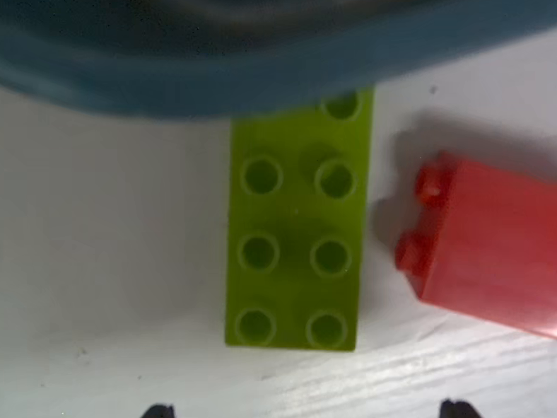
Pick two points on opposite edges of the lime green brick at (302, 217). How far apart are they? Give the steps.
True size ≈ 3.0 cm
Edges: (229, 214), (364, 220)
Size in pixels = √((364 - 229)² + (220 - 214)²) = 135 px
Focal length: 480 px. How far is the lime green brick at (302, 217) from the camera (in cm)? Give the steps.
Distance = focal length × true size / size in pixels = 480 × 3.0 / 135 = 10.7 cm
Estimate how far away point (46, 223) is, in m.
0.116
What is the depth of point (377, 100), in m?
0.114
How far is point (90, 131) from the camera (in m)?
0.113
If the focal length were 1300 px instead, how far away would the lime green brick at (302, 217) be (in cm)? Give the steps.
Distance = focal length × true size / size in pixels = 1300 × 3.0 / 135 = 28.9 cm
